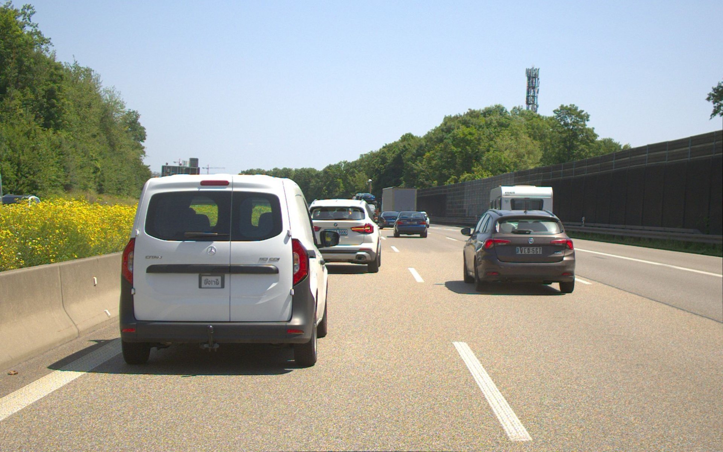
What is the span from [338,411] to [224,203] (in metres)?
2.15

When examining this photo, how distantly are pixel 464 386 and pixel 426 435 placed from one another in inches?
96.8

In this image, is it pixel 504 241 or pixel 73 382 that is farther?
pixel 504 241

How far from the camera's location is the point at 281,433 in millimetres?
8773

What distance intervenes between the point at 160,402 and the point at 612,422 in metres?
3.50

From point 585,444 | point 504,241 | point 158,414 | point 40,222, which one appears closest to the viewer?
point 585,444

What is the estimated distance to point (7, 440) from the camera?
8.45 meters

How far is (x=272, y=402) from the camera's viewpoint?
10.2m

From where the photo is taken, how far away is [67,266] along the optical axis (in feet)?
50.8

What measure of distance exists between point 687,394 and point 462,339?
14.6 ft

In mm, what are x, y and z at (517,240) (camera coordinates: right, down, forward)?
(2691, 323, 21903)

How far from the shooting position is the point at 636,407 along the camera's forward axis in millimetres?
10078

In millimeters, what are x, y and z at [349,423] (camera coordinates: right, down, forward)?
(-68, 1421, 9130)

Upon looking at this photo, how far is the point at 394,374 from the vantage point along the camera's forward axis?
39.1ft

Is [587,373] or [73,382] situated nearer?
[73,382]

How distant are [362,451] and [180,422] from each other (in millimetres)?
1704

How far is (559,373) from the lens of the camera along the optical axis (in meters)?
12.0

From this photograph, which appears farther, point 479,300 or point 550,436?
point 479,300

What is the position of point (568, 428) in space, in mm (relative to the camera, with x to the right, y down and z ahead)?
(1471, 1443, 9054)

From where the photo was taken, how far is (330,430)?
8.91 meters

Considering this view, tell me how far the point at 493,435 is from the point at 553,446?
0.45m

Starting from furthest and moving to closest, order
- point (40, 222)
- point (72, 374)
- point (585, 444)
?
point (40, 222), point (72, 374), point (585, 444)

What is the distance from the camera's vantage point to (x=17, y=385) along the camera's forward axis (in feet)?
36.3
